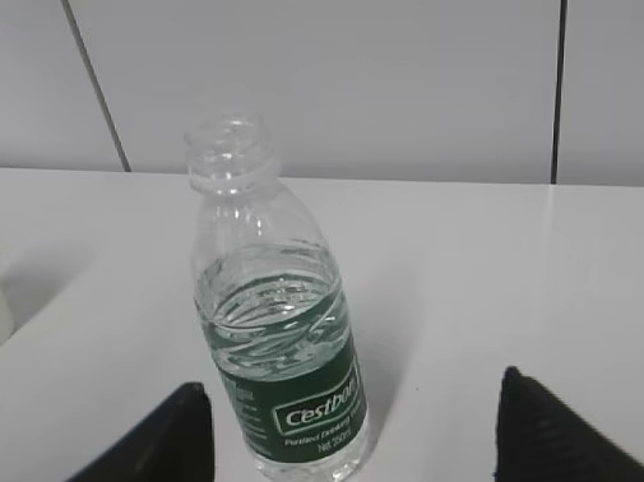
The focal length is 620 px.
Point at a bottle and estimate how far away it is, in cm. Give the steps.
Location: (277, 320)
Edge pixels: (199, 321), (342, 287)
Apparent span = √((342 - 199)² + (321 - 287)²) = 147 px
True span ≈ 5.9 cm
Distance from the camera = focal length · true span / apparent span = 620 · 5.9 / 147 = 24.9 cm
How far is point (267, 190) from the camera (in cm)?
22.7
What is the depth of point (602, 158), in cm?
48.8
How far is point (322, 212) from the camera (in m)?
0.509
